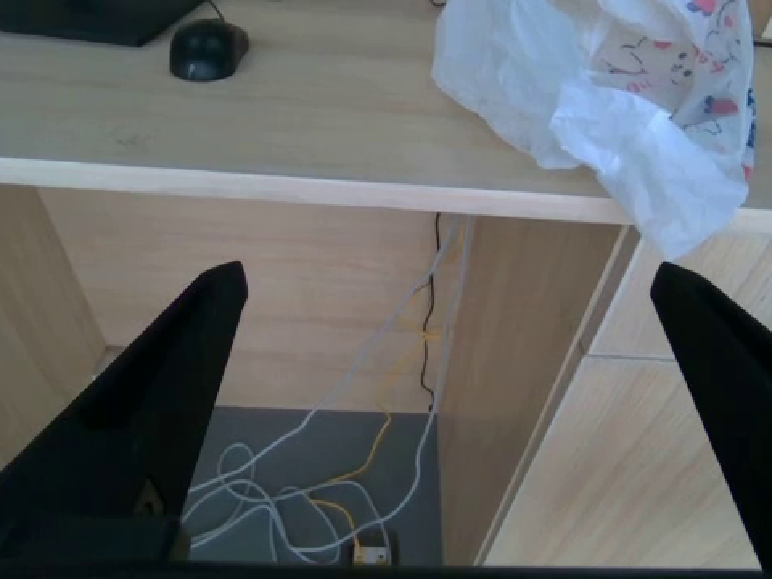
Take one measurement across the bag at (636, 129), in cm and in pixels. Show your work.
True size ≈ 18.3 cm
Edge pixels: (492, 129), (753, 129)
Size in pixels = 753 − 492 = 261 px
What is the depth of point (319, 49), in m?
0.473
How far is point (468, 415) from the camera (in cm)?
85.6
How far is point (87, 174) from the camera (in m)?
0.306
